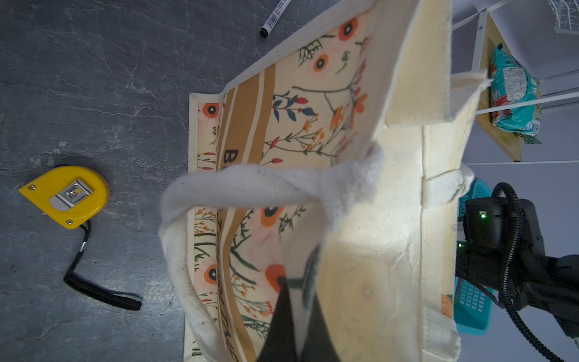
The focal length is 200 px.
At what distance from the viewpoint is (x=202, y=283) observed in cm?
29.3

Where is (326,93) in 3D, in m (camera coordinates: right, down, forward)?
(0.021, -0.048, 0.123)

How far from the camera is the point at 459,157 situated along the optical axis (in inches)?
7.21

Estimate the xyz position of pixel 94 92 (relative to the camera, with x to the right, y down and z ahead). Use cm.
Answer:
(-23.7, -9.6, 24.2)

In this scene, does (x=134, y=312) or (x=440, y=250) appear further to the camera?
(x=134, y=312)

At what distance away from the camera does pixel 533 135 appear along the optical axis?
463 mm

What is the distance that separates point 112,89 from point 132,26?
0.266 ft

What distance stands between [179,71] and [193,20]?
7.5 centimetres

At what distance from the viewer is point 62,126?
229 mm

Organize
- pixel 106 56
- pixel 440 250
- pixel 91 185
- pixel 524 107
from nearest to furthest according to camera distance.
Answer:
pixel 440 250
pixel 91 185
pixel 106 56
pixel 524 107

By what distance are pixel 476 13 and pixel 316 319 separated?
63.1 cm

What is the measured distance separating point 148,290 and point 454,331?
36.1 cm

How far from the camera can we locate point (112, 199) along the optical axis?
9.90 inches

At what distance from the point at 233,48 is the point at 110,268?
332 mm

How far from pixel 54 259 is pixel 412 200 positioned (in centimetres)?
38.6

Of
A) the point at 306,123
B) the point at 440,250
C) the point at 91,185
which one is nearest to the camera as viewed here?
the point at 306,123

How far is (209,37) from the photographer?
0.991ft

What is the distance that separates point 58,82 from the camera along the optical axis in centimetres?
22.7

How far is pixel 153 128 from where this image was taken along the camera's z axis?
270 millimetres

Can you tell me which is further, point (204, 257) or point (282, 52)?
point (204, 257)

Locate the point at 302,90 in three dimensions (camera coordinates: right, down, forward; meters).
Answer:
(0.006, -0.054, 0.135)

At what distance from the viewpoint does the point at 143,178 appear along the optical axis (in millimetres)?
266

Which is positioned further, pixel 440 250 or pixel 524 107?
pixel 524 107
